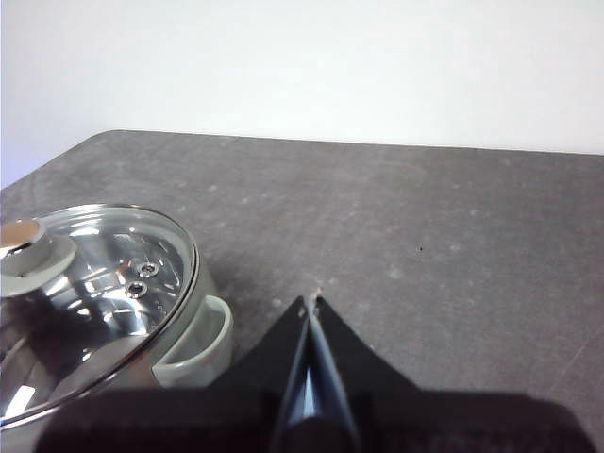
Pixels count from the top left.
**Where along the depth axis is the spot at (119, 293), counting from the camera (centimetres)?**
44.9 centimetres

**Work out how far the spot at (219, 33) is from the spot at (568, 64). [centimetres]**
57.7 centimetres

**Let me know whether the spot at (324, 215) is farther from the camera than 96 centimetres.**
No

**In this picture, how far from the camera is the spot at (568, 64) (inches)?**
24.3 inches

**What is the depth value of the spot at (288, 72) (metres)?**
0.779 metres

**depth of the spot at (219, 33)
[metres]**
0.783 metres

